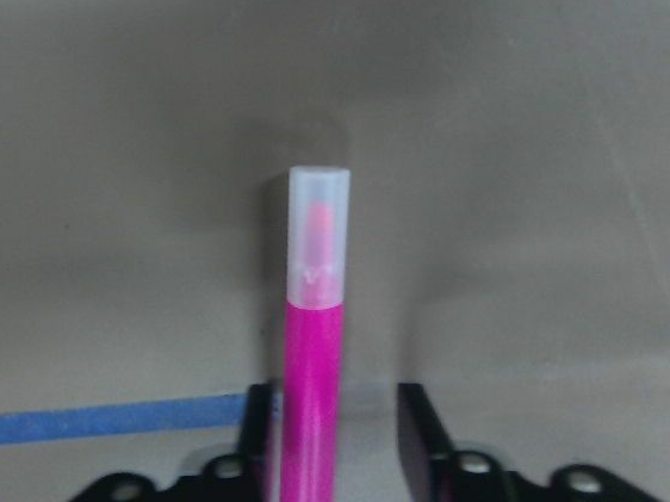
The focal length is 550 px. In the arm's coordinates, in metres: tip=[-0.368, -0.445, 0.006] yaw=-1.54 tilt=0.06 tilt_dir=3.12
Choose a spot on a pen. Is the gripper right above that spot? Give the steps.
Pen: pixel (318, 188)
Going straight down, the gripper lands at: (334, 416)
Error right in the image ≈ -0.003 m
Error up in the image ≈ 0.066 m
Image right, in the arm's axes = (cos(yaw), sin(yaw)) = (cos(-1.54), sin(-1.54)) = (0.031, -1.000)
Image up, in the arm's axes = (-sin(yaw), cos(yaw)) = (1.000, 0.031)
Move = error right × image right + error up × image up = -0.003 × (0.031, -1.000) + 0.066 × (1.000, 0.031) = (0.066, 0.005) m
Target = tip + move = (-0.368, -0.445) + (0.066, 0.005) = (-0.302, -0.440) m
Distance to move = √(0.066² + 0.005²) = 0.066 m
Lined up (within 0.02 m)? 0.066 ≥ 0.02, so no
